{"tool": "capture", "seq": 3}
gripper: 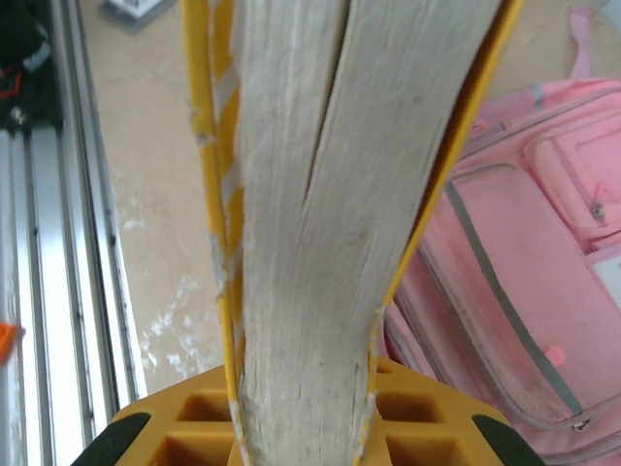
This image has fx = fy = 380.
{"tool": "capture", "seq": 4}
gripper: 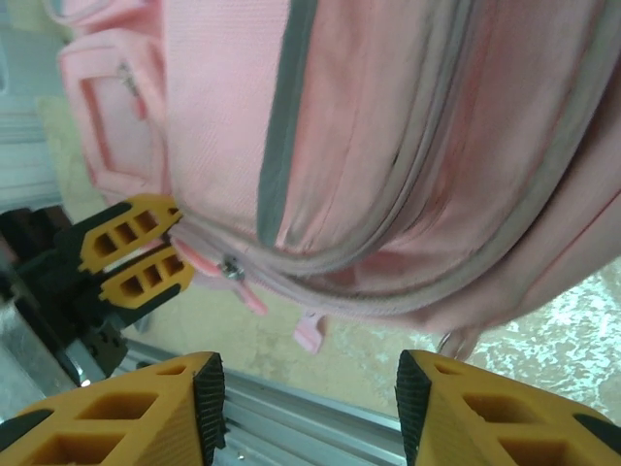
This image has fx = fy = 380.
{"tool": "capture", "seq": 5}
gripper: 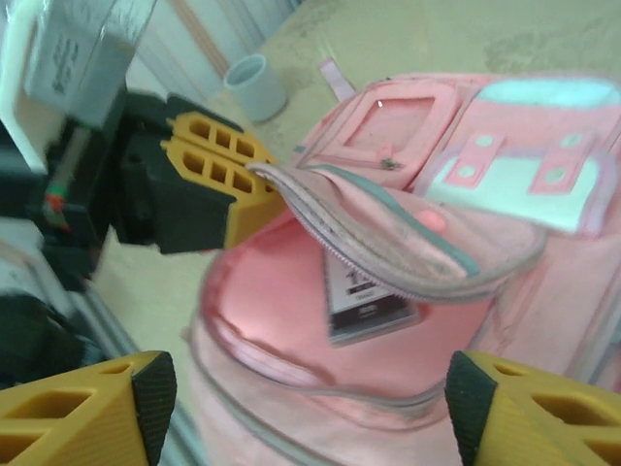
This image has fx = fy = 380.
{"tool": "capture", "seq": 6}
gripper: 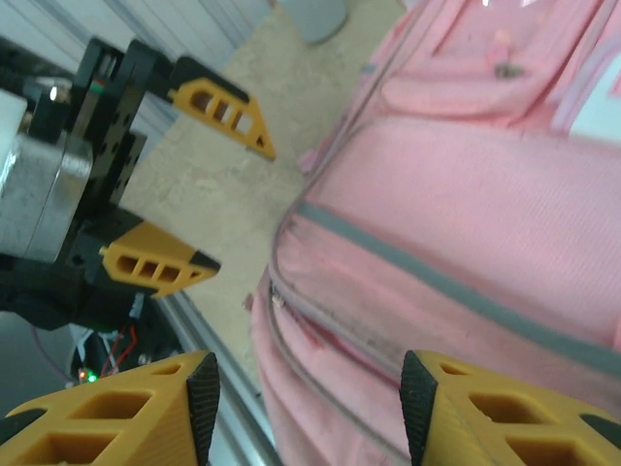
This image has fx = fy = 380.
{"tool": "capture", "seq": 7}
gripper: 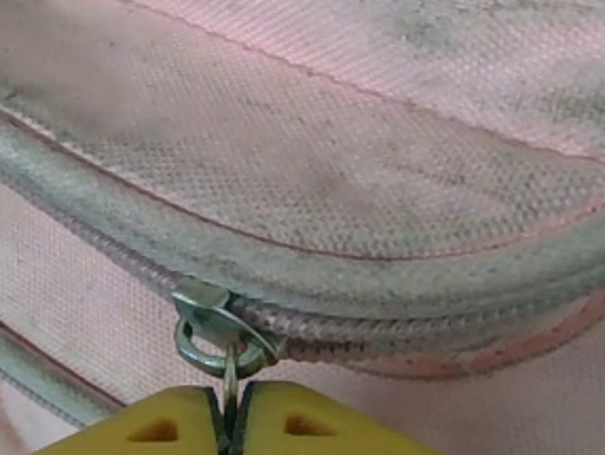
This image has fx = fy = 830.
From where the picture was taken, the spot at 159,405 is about 86mm away.
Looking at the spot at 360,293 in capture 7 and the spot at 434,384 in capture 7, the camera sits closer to the spot at 360,293 in capture 7.
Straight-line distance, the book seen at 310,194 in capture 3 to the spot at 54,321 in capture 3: 365mm.
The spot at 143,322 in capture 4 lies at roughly 530mm from the camera.
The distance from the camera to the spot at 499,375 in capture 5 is 77mm.
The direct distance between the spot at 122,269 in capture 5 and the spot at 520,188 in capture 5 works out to 529mm.
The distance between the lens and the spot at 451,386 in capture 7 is 120mm.
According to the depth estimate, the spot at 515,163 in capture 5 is 280mm from the camera.
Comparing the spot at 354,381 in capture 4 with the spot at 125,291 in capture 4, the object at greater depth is the spot at 354,381 in capture 4.
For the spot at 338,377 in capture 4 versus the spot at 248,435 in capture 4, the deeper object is the spot at 248,435 in capture 4.
